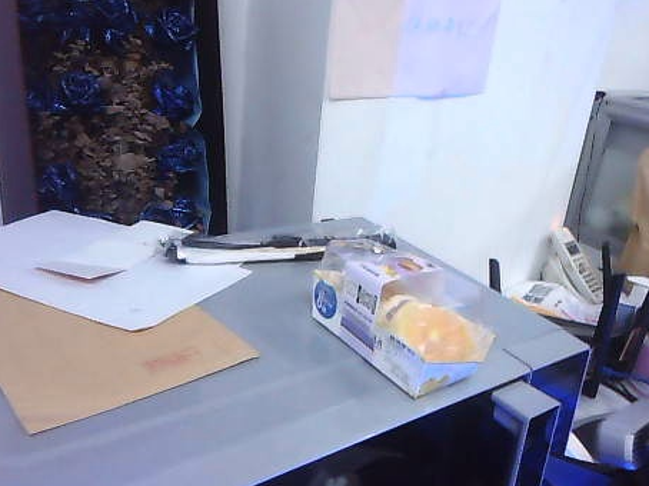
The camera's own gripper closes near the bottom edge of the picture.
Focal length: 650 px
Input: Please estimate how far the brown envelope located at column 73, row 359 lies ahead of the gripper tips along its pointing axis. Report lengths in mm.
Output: 248 millimeters.
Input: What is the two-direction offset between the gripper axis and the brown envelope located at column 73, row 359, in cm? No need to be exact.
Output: The gripper should go 19 centimeters left and 19 centimeters down.
